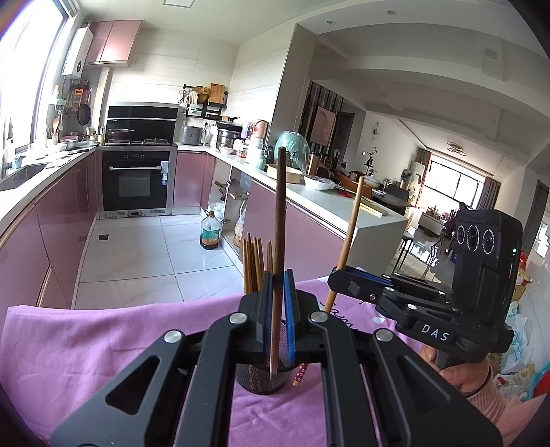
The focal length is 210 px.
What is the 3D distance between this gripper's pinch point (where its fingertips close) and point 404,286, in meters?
0.130

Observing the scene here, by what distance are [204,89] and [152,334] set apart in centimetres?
274.5

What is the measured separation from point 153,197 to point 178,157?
1.693ft

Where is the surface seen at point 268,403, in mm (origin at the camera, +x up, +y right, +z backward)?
(-261, -11, -221)

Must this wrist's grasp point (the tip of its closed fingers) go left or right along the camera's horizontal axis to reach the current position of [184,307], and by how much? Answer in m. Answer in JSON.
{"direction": "left", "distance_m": 0.169}

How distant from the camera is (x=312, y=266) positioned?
0.952m

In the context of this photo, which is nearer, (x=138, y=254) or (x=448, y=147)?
(x=138, y=254)

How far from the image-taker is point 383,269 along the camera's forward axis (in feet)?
3.743

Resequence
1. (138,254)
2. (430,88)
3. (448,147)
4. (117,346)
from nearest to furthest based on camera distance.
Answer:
(117,346) → (138,254) → (430,88) → (448,147)

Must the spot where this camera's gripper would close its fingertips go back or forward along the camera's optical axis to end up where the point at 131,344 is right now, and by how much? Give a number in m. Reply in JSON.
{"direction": "forward", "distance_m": 0.104}

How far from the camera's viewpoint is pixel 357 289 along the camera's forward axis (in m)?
0.145

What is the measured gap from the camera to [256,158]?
4.969 feet

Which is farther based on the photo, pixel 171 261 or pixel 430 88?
pixel 430 88

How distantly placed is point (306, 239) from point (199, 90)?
7.705 ft

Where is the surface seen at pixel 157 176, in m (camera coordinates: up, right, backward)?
(0.469, -1.248, -1.929)

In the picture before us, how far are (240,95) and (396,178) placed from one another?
5117 millimetres

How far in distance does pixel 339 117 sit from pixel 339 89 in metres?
0.593

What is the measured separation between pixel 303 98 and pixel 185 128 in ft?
4.169

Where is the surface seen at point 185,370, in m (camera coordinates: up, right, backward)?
(-0.053, -0.033, -0.057)

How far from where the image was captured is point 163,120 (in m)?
2.032

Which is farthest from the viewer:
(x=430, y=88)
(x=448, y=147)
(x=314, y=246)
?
(x=448, y=147)

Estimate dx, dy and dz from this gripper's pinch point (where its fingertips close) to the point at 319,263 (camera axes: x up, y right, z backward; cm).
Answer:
(-15.1, 19.2, -78.6)

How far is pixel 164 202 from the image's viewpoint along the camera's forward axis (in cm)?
210.9

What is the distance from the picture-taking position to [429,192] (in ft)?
16.662

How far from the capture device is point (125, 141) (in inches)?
65.00

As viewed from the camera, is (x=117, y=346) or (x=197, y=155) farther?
(x=197, y=155)

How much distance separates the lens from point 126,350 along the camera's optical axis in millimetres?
221
